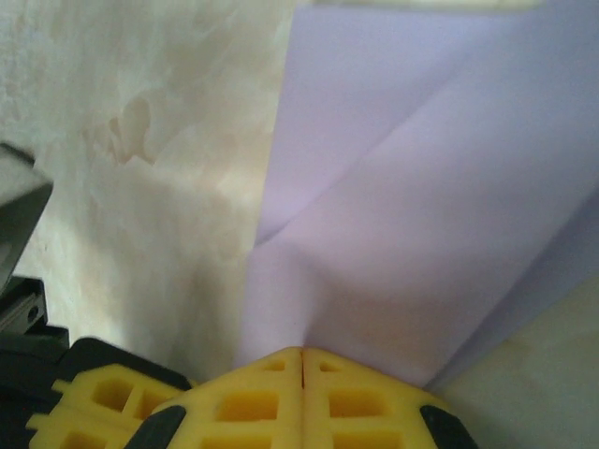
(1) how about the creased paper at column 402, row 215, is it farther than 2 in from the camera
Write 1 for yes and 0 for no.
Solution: 1
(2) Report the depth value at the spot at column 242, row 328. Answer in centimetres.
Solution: 11.3 cm.
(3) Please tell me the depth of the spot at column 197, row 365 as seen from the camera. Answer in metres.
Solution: 0.133 m.
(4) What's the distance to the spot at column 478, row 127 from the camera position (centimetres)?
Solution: 6.5 cm.
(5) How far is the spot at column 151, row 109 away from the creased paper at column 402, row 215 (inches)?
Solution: 4.4 in.
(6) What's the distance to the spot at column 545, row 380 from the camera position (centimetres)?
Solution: 6.0 cm.
